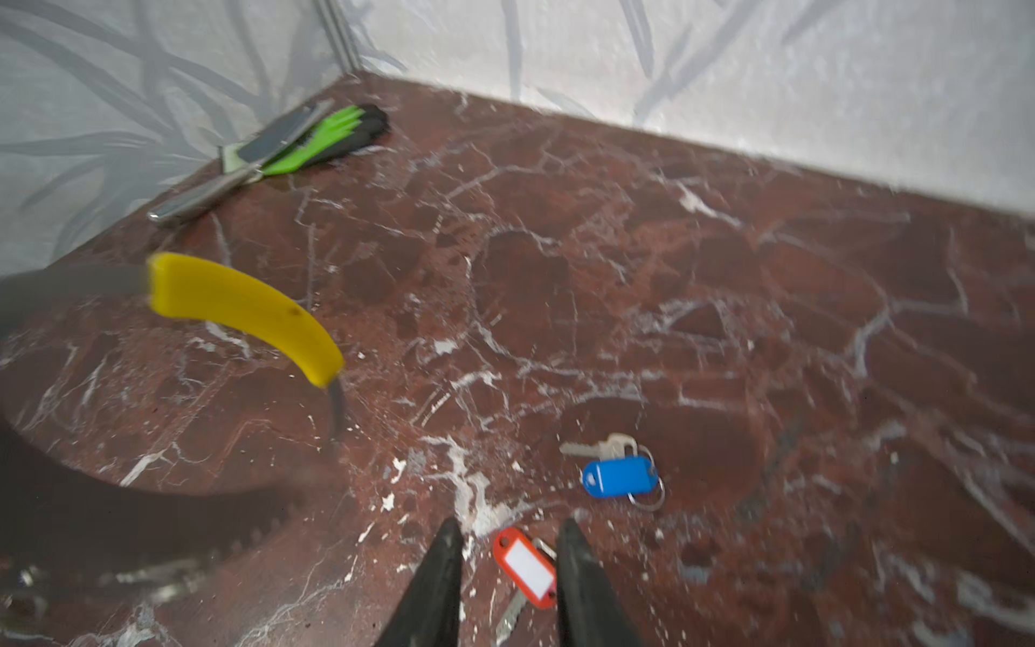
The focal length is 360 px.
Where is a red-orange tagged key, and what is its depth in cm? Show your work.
Location: (526, 569)
Edges: (512, 580), (543, 553)
Apparent size = sqrt((543 - 512)**2 + (580 - 553)**2) = 41 px
True size ~ 2.4 cm
Distance = focal length * true size / apparent size = 360 * 2.4 / 41 = 21.1 cm
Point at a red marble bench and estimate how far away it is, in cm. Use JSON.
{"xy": [728, 281], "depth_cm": 32.6}
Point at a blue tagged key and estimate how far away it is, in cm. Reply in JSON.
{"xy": [616, 476], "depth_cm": 24.6}
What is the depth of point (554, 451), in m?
0.266
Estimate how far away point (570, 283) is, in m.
0.348
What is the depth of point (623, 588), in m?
0.217
